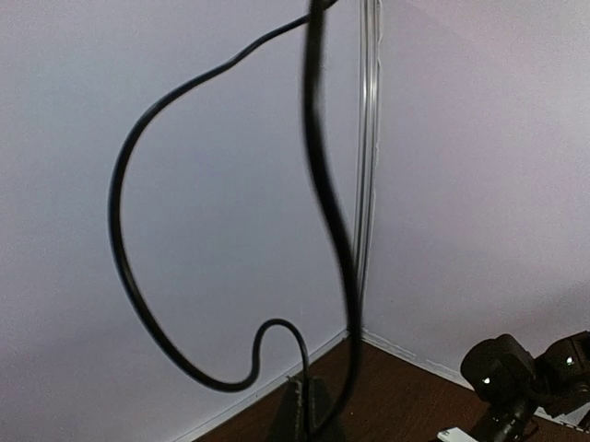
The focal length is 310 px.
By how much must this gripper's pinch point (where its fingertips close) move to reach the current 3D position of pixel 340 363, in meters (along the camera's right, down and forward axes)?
(0.092, 0.275, 0.625)

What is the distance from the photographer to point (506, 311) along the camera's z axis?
565 mm

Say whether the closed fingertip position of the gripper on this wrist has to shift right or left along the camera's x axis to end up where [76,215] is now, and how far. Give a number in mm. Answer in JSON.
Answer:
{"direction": "left", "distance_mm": 281}

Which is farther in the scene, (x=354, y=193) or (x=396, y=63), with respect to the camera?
(x=354, y=193)

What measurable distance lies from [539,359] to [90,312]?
589 millimetres

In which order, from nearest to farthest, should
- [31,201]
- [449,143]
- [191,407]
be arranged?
[31,201] < [191,407] < [449,143]

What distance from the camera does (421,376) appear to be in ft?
2.152

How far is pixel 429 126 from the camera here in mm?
606

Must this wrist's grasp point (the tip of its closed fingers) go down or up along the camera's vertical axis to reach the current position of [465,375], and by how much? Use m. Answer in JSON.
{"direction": "down", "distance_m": 0.111}

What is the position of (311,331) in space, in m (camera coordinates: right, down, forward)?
(0.020, 0.246, 0.735)

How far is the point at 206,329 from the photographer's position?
505 millimetres

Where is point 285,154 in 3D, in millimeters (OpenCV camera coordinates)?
(-32, -138, 550)

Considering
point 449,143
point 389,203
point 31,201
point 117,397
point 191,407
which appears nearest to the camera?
point 31,201

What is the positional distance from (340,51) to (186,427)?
842mm

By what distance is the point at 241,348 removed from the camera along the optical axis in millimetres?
576

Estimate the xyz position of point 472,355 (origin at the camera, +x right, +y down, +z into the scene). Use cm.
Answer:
(19.8, 14.7, 30.7)

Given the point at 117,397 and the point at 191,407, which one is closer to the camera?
the point at 117,397

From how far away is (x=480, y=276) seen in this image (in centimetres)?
59.8

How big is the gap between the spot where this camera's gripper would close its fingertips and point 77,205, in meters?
0.366

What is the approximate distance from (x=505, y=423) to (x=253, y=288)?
1.516ft

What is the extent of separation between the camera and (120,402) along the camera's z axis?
39.5 centimetres

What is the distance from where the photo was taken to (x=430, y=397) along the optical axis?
0.588 metres

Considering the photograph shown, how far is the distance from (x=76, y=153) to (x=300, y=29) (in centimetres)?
43.4

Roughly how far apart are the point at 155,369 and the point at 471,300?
656mm

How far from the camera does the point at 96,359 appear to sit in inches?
14.16

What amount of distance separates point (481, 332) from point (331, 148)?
0.545 m

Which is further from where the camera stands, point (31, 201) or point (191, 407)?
point (191, 407)
